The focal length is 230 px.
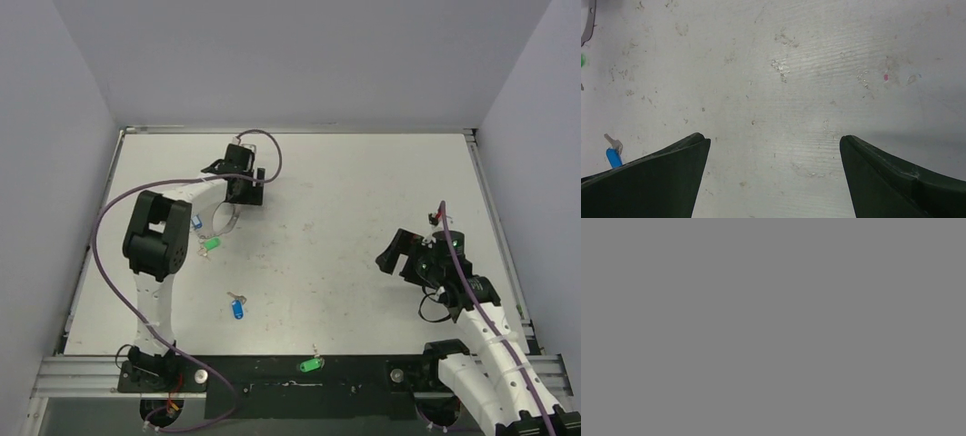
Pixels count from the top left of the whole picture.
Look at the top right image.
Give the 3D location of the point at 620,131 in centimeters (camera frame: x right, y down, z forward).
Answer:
(-26.1, 3.8, 39.6)

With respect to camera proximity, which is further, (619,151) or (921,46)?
(619,151)

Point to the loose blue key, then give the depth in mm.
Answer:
[612,157], 406 mm

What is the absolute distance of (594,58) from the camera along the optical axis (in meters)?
0.41

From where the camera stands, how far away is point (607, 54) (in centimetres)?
38.9

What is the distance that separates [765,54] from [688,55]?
0.12 metres

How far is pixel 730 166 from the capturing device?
295 millimetres

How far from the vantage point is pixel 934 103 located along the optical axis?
0.19 metres

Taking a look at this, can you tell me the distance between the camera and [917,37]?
0.19 meters

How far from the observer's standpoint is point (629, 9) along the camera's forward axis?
35.1 centimetres

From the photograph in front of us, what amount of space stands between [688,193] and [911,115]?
18.6cm

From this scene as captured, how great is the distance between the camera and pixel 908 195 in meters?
0.07

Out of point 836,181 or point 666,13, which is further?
point 666,13

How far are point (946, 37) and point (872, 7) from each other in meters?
0.07

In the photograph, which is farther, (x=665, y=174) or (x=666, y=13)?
(x=666, y=13)

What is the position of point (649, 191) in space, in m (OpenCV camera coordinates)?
(-0.043, 0.029, 0.081)

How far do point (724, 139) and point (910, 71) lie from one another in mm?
218

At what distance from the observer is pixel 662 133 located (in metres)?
0.35
